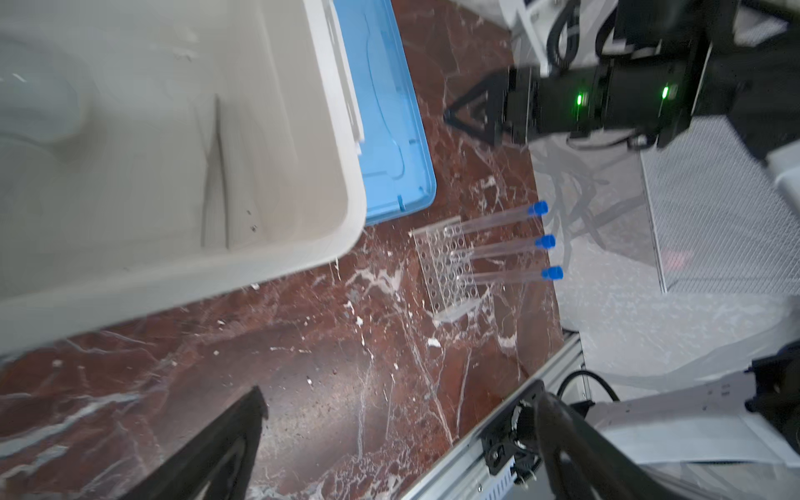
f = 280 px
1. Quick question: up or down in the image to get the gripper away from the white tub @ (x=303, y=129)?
down
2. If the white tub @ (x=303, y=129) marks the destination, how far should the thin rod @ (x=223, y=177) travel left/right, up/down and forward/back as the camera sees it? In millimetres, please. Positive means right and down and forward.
+109, -9, -88
